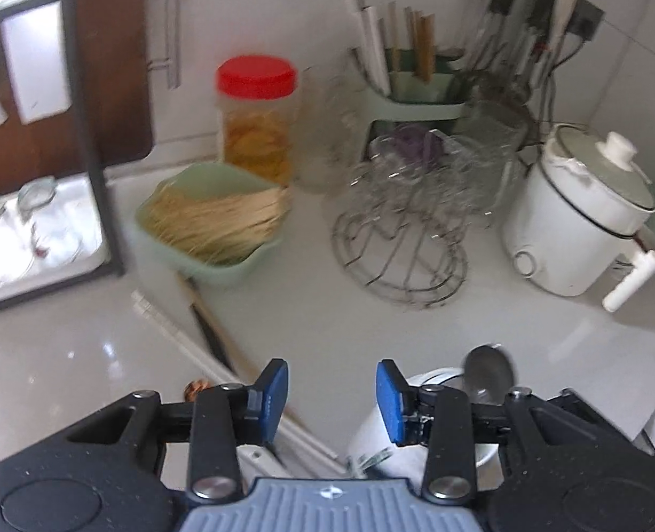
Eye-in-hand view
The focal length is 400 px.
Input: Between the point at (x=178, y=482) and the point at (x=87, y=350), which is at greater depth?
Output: point at (x=87, y=350)
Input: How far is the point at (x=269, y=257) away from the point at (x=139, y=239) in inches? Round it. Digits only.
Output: 6
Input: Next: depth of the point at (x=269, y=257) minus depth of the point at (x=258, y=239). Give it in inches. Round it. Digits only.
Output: 3
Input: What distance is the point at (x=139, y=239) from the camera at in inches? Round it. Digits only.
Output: 17
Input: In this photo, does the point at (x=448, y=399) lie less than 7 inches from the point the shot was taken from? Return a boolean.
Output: True
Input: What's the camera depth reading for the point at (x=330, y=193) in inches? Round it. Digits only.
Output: 21
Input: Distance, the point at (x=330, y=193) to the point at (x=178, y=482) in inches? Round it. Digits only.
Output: 16
